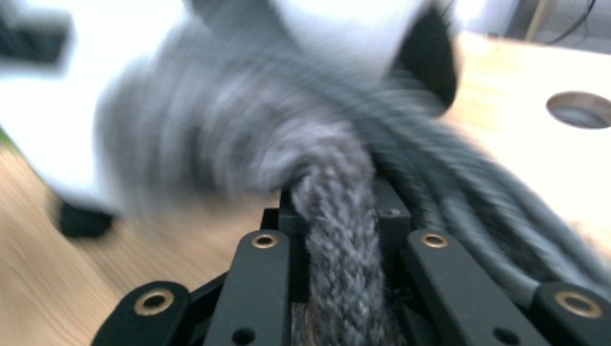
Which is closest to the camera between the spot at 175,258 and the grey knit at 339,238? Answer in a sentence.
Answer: Of the spot at 175,258 and the grey knit at 339,238, the lower depth value goes to the grey knit at 339,238.
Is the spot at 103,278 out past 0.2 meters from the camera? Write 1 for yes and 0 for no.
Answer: 1
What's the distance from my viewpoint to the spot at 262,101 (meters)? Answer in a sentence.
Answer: The range from the camera to the spot at 262,101 is 0.083 meters.
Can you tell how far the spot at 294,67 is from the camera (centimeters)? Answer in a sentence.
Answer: The spot at 294,67 appears at a camera distance of 8.1 centimeters.
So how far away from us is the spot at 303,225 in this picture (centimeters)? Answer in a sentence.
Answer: Seen from the camera, the spot at 303,225 lies at a depth of 8.0 centimeters.
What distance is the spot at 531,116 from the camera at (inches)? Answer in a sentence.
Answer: Measured from the camera, the spot at 531,116 is 10.4 inches away.
